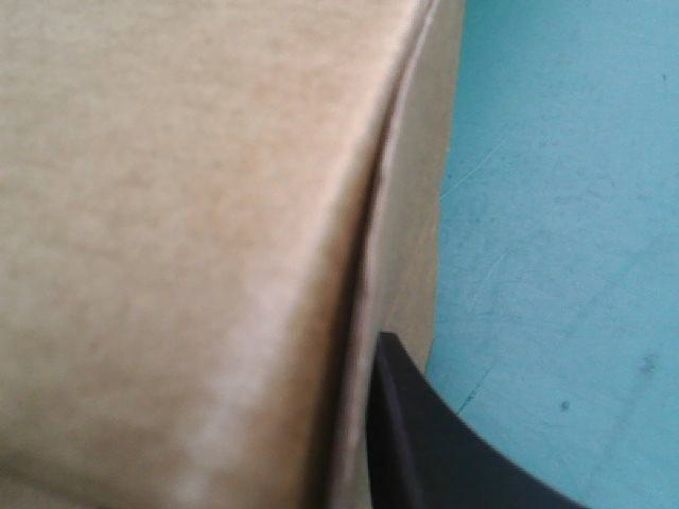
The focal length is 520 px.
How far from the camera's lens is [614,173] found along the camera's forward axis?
241 mm

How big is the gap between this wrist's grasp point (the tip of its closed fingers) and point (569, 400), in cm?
13.2

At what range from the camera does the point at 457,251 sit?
0.798 feet

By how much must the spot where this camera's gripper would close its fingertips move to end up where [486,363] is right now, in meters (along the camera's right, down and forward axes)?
(0.061, 0.024, 0.101)

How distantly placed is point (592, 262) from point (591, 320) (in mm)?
26

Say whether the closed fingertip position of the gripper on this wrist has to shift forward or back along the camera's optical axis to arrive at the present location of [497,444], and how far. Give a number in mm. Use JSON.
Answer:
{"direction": "forward", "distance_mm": 89}

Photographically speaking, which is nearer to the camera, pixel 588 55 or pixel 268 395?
pixel 268 395

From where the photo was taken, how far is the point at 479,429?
0.214m

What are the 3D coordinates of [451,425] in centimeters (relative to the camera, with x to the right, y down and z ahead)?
(1.7, 3.0, 8.1)

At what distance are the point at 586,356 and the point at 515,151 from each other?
3.92 inches

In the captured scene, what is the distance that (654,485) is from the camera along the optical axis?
7.69 inches

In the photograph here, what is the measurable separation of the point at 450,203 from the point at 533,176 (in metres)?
0.040

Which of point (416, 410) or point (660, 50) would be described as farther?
point (660, 50)

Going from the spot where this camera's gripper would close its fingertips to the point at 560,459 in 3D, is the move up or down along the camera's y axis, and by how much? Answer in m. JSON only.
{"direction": "down", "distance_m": 0.057}

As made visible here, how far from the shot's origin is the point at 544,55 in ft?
0.890

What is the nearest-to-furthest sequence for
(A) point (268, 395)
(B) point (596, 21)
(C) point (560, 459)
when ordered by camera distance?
(A) point (268, 395) → (C) point (560, 459) → (B) point (596, 21)

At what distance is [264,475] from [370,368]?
3.9cm

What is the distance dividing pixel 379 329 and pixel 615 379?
0.489 feet

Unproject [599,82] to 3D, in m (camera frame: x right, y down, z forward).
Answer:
(0.128, -0.072, 0.259)

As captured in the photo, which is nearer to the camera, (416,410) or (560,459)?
(416,410)

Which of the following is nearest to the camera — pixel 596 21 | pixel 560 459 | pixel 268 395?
pixel 268 395

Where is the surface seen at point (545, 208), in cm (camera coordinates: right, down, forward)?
(9.5, -1.0, 24.2)

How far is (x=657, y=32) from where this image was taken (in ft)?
0.864

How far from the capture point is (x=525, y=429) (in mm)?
211

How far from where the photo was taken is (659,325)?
21.5 centimetres

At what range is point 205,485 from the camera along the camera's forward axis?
63 mm
